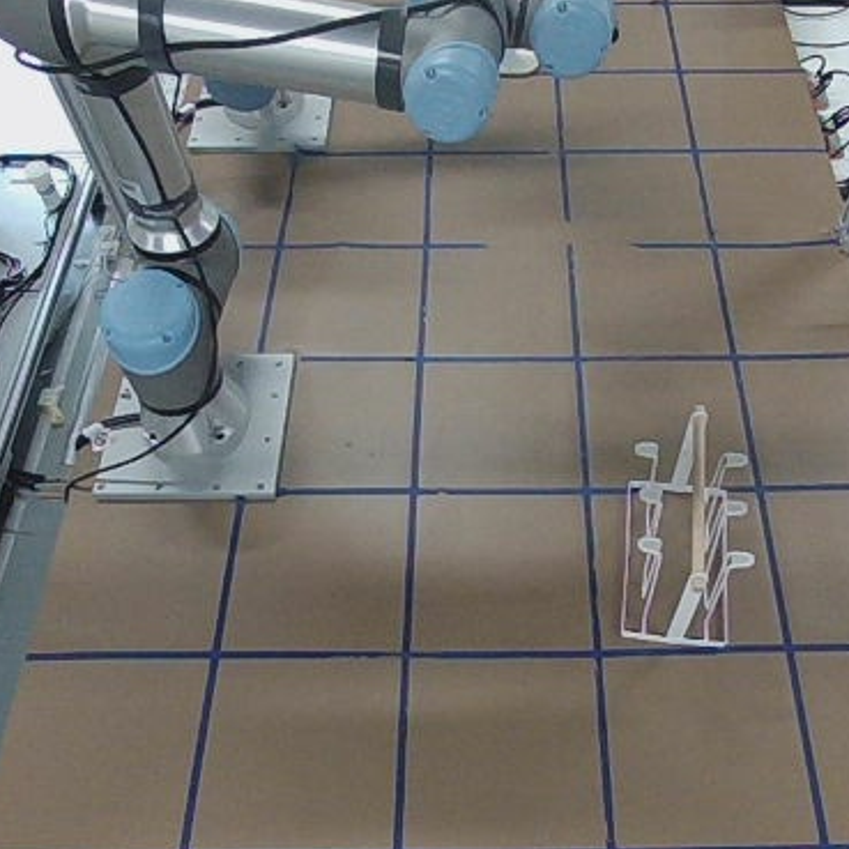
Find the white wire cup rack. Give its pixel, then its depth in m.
(677, 569), 1.118 m
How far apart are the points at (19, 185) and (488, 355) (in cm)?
194.8
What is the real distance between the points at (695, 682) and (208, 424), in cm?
73.0
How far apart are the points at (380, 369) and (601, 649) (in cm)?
55.0
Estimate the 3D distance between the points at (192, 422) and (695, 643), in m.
0.722
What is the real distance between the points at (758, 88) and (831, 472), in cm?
88.6
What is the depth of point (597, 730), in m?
1.011
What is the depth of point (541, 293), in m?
1.363
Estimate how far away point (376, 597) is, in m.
1.101
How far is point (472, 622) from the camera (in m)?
1.084
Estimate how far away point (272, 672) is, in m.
1.053
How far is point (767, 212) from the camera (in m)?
1.452
